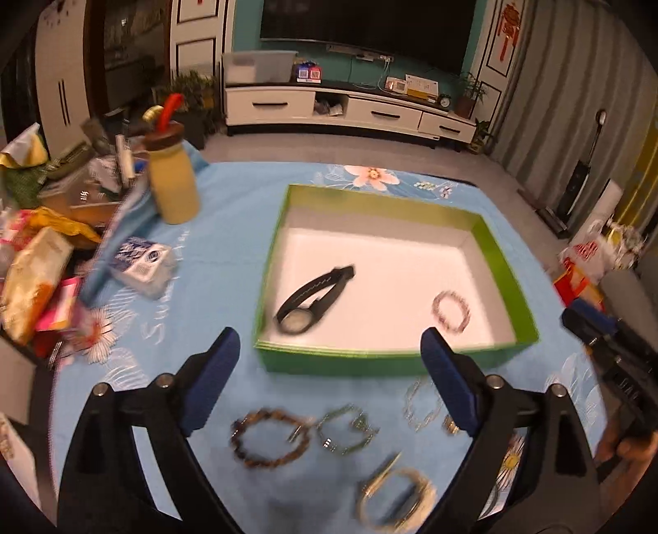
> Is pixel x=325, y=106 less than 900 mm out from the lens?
No.
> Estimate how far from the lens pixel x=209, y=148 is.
About 1420 mm.
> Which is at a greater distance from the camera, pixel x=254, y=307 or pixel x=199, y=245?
Pixel x=199, y=245.
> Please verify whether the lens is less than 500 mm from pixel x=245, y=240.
Yes.
